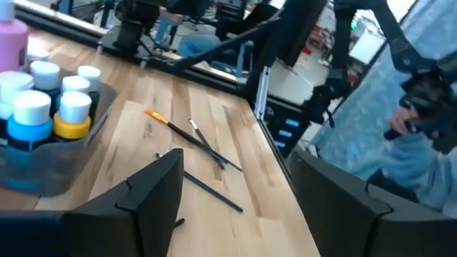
- How far forward is the white cap at (32, 103), measured from the fingertips along where the gripper points?
- Approximately 10.8 centimeters
- How far does the small blue bottle at (30, 120) sit from the gripper fingertips?
- Approximately 19.9 centimeters
- Is the target, the white cap at (32, 103), left or right of where the fingers are?
- Left
